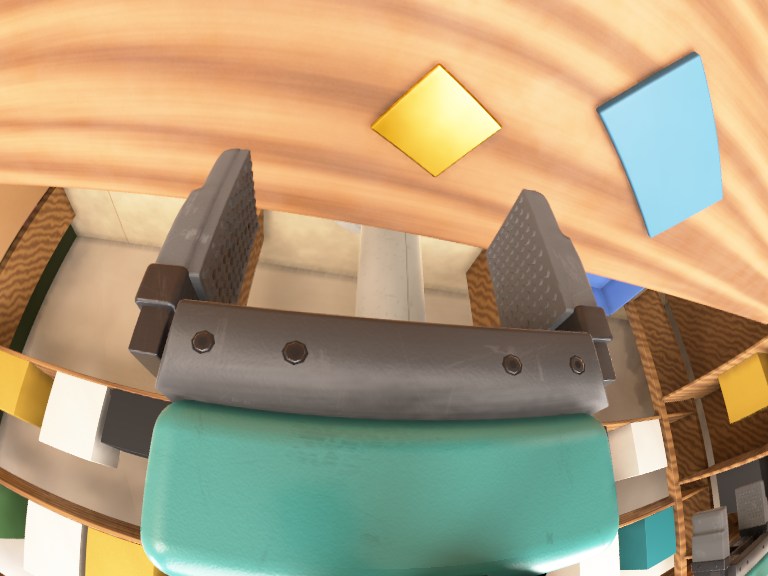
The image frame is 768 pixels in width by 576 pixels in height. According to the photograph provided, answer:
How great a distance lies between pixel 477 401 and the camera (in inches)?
2.50

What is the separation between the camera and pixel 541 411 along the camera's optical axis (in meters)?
0.064

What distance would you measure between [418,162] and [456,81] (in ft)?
0.205

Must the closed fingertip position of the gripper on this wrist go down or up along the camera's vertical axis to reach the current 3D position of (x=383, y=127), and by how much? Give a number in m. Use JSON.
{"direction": "up", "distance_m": 0.068}

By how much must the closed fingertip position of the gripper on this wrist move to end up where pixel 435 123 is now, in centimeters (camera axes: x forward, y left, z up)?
(7.3, -3.1, 7.0)

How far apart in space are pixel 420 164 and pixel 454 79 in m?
0.065

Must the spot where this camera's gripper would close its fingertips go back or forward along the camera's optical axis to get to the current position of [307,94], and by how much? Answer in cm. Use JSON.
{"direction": "forward", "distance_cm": 6.0}

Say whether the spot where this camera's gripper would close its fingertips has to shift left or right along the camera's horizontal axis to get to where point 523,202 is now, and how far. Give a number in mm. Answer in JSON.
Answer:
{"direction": "right", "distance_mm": 50}

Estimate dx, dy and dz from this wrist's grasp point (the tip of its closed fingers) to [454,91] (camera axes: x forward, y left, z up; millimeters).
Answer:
(54, -41, 83)

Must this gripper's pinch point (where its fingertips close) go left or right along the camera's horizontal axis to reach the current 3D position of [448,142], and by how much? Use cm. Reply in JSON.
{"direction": "right", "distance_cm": 4.1}

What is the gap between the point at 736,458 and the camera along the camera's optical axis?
2.995 feet

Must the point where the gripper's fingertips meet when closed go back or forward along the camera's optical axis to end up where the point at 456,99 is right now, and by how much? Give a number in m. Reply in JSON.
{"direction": "forward", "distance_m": 0.059}

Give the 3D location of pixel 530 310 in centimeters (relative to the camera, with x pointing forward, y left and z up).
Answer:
(11.0, -4.8, -0.7)

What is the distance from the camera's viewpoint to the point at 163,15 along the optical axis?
133 millimetres

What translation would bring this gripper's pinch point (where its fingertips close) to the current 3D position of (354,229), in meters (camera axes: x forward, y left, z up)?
(1.202, 0.111, 0.189)

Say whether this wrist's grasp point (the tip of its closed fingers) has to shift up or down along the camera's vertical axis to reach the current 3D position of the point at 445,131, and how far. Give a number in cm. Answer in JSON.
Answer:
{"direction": "up", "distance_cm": 6.7}

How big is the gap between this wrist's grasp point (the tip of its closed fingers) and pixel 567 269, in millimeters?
67

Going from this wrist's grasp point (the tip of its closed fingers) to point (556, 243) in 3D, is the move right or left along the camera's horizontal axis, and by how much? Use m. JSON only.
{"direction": "right", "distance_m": 0.055}

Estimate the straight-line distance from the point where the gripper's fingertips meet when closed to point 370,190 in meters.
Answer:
0.131

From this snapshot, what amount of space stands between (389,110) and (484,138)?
0.207 ft
